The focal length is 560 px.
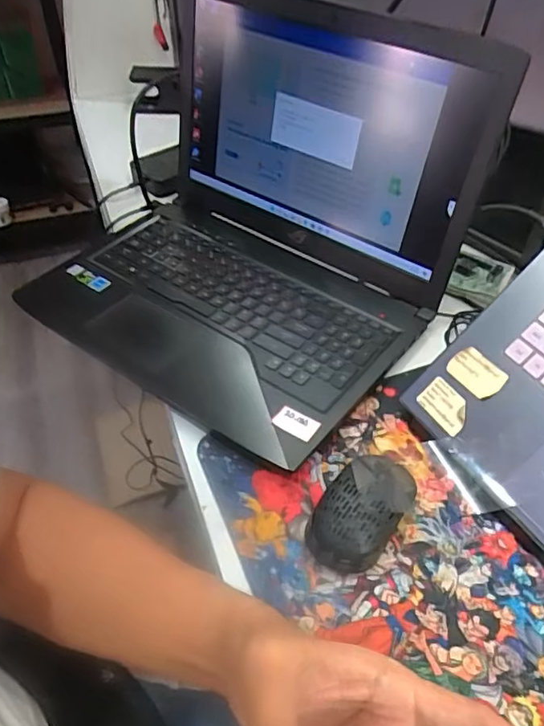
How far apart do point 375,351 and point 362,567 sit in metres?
0.227

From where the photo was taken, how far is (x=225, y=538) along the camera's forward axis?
0.435 metres

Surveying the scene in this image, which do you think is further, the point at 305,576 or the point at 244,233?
the point at 244,233

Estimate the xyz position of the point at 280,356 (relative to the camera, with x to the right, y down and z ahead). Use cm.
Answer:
(0.9, -0.6, 55.2)

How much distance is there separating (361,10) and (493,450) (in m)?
0.413

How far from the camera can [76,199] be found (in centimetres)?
198.7

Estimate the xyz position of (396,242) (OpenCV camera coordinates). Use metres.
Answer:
(0.132, -0.126, 0.594)

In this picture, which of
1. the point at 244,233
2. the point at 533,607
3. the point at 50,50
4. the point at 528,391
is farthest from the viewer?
the point at 50,50

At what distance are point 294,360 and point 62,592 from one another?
28.4 cm

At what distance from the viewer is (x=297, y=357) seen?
0.550 metres

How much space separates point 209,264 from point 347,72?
0.244 meters

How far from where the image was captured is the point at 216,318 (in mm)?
595

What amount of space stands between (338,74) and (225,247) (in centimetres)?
22.5

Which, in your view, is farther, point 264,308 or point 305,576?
point 264,308

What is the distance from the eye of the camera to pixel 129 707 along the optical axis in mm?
420

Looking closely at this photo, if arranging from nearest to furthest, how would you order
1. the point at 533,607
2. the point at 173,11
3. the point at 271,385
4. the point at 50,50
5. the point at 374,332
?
the point at 533,607
the point at 271,385
the point at 374,332
the point at 173,11
the point at 50,50

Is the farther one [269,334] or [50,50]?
[50,50]

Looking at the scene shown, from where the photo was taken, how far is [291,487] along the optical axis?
1.529 feet

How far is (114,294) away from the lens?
635 mm

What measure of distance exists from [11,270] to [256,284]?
1.635 m

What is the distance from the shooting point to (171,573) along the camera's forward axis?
34.6cm

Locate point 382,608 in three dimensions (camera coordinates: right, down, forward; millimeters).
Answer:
(80, 178, 395)

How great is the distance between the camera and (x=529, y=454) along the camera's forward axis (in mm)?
436
